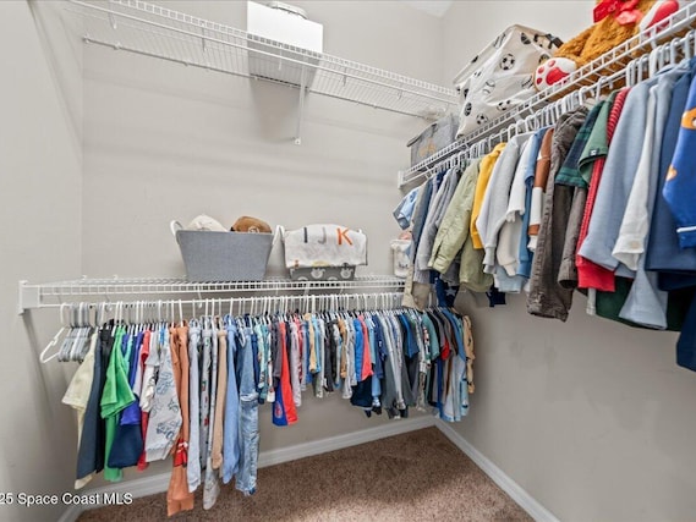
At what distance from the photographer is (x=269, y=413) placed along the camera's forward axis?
67.8 inches

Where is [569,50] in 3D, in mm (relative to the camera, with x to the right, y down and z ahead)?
(757, -718, 955)

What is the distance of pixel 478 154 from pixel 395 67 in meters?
1.12

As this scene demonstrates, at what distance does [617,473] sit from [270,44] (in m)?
2.25

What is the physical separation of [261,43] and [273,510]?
7.21 ft

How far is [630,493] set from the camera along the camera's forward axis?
0.98m

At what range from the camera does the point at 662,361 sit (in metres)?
0.89

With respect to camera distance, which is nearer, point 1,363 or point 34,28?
point 1,363

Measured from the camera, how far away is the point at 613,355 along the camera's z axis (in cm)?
103

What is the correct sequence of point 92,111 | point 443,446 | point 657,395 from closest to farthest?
1. point 657,395
2. point 92,111
3. point 443,446

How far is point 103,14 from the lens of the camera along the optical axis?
143 cm

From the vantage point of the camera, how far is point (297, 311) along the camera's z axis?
159 cm

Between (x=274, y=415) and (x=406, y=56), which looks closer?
(x=274, y=415)

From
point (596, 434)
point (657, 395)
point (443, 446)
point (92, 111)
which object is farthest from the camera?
point (443, 446)

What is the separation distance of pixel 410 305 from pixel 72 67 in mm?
1938

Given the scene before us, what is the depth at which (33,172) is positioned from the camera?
3.56 feet

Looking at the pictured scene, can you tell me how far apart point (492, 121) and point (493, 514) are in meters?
1.79

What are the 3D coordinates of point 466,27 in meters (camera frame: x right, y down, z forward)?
(0.79, -1.54, 1.87)

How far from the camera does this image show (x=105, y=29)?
1449 millimetres

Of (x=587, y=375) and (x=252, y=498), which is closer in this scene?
(x=587, y=375)

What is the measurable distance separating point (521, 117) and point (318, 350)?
4.34ft

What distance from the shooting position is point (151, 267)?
1.53 meters

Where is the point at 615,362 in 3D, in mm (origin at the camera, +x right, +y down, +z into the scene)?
(986, 373, 1021)
